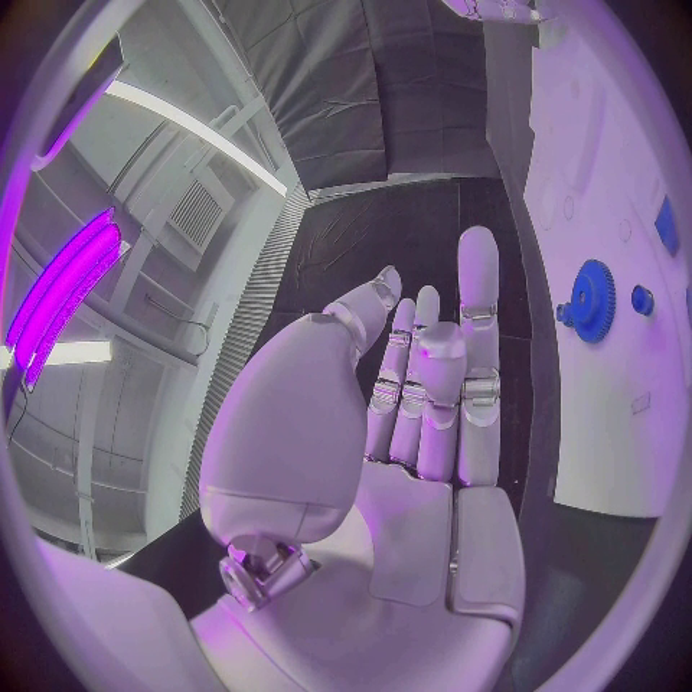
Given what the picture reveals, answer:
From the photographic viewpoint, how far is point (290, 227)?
136.1cm

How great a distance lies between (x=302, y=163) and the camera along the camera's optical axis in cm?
117.4

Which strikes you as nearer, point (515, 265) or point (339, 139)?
point (515, 265)

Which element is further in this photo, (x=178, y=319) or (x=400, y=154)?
(x=178, y=319)

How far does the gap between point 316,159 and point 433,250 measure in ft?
3.273

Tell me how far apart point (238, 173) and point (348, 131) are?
1.564m

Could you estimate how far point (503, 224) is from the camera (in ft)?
2.541

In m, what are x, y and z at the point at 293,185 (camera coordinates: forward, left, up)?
(1.561, 0.528, 1.248)

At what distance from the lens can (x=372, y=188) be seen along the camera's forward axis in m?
1.166

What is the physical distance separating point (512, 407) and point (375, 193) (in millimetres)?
1230

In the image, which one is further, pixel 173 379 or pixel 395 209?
pixel 173 379

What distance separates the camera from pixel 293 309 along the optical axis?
103.5cm

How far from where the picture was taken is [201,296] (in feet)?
5.073

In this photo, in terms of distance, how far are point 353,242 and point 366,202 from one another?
1.025 feet

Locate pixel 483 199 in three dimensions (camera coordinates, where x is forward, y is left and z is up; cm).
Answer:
(86.4, -80.2, 71.3)

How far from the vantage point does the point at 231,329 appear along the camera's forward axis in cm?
127.0

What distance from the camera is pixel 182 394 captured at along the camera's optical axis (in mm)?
1263

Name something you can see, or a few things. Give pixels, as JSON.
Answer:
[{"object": "blue gear", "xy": [591, 302]}]
